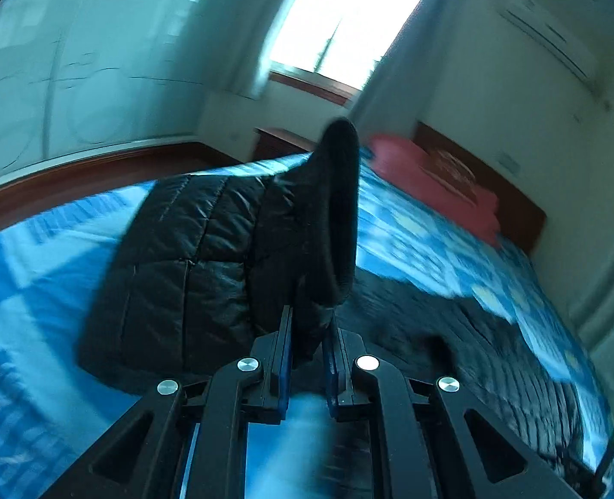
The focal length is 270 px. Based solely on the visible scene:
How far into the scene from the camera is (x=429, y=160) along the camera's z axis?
3.989 ft

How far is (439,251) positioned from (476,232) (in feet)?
2.090

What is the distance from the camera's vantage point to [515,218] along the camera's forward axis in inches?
52.08

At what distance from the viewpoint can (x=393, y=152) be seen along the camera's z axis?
49.16 inches

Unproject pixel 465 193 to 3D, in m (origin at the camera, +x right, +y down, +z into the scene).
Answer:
(0.803, -0.283, 1.141)

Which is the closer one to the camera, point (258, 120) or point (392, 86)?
point (392, 86)

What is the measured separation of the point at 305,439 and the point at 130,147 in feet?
6.394

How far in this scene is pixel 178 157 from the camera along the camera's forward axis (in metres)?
1.792

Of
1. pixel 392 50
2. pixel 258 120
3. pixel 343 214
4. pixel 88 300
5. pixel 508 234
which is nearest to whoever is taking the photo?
pixel 343 214

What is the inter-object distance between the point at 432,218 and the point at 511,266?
53.2cm

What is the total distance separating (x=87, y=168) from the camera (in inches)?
45.88

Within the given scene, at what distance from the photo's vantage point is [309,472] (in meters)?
0.137

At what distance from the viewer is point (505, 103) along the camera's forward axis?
114.4 cm

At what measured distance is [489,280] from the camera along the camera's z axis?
661mm

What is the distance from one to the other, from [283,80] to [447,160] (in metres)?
1.247

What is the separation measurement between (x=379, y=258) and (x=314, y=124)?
1.464m

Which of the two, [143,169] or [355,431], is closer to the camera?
[355,431]

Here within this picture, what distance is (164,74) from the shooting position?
4.335 feet

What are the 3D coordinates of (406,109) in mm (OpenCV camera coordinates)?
(600, -841, 1349)

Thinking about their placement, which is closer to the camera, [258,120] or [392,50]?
[392,50]

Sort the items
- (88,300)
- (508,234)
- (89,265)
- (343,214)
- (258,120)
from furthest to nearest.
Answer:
(258,120) → (508,234) → (89,265) → (88,300) → (343,214)

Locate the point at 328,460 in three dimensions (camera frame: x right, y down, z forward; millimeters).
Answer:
(16, 156, 149)

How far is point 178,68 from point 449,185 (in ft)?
6.269
